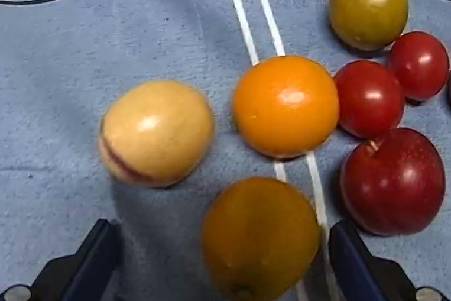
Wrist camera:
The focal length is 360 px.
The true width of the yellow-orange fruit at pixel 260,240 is 36 millimeters.
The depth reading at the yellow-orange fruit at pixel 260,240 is 98 millimeters.
